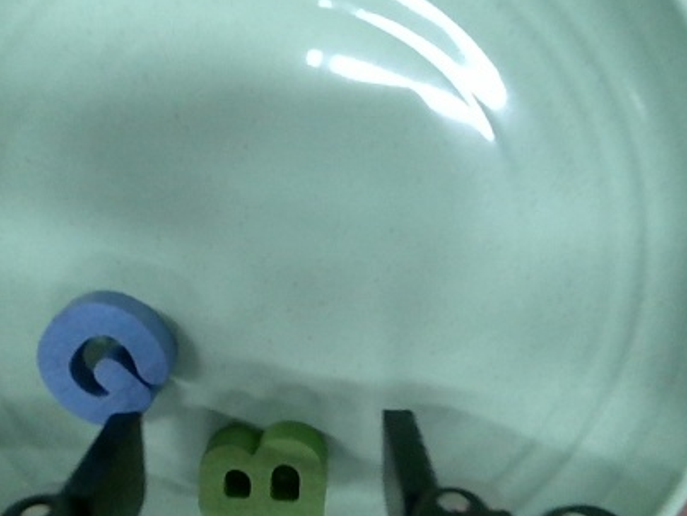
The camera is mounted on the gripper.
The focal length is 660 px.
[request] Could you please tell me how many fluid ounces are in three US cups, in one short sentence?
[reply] Certainly, three US cups equal 24 US fluid ounces.
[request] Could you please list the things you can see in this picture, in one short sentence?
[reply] I can see a blue letter G, a green letter B, a glossy pale surface with curved ridges, and two dark gripper jaws.
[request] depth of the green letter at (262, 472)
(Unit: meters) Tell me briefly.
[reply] The green letter at (262, 472) sits 0.157 m from the camera.
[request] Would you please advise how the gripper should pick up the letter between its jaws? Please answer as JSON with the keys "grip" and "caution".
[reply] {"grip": "Please center the jaws on either side of the letter and close them gently on its outer edges.", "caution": "Avoid squeezing too hard or scraping the glossy surface beneath it."}
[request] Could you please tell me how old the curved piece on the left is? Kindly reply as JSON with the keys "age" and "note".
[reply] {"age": null, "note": "I'm sorry, but its age can't be told from a photo."}
